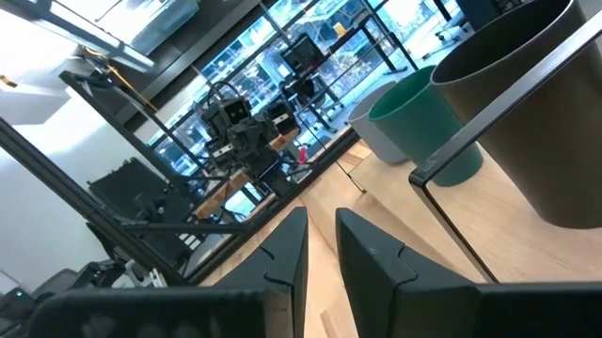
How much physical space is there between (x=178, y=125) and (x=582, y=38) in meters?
4.598

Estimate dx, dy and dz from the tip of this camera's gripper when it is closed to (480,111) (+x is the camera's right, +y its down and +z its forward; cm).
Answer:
(9.1, -5.0, 6.3)

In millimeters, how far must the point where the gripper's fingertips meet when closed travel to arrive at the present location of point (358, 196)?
444

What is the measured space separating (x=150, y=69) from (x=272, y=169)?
12.715 feet

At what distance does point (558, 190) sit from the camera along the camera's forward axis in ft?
0.597

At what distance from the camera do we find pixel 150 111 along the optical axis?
423.4 cm

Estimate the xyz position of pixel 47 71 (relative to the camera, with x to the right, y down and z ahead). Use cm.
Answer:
(-286.6, -109.0, 344.1)

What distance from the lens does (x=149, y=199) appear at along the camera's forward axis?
2001mm

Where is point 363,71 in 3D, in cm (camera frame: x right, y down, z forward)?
(90.9, -136.8, 436.3)

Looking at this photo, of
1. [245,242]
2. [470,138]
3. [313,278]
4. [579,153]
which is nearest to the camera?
[470,138]

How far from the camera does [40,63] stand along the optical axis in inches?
127.44

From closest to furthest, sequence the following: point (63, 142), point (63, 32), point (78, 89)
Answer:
point (78, 89)
point (63, 32)
point (63, 142)

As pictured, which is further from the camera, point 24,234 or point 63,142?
point 63,142

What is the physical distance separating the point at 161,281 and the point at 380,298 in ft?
2.596

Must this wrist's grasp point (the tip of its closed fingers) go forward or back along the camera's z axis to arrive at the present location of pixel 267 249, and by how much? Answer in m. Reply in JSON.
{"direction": "back", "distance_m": 0.036}

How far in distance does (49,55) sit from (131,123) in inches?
50.75

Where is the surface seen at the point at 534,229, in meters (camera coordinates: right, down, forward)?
(0.167, 0.044, 0.215)

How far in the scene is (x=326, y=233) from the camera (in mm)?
522

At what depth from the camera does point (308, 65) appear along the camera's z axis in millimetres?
4275

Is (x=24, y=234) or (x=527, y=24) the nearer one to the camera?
(x=527, y=24)

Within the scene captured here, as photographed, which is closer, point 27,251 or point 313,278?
point 313,278

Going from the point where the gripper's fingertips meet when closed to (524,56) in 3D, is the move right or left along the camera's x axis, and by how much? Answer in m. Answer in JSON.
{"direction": "right", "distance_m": 0.098}

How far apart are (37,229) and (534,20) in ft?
13.976

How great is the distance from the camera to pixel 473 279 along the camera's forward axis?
0.726 feet

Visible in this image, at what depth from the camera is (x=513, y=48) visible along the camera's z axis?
0.654 feet

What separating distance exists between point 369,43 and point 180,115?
2851 millimetres

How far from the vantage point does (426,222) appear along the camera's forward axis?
29.9cm
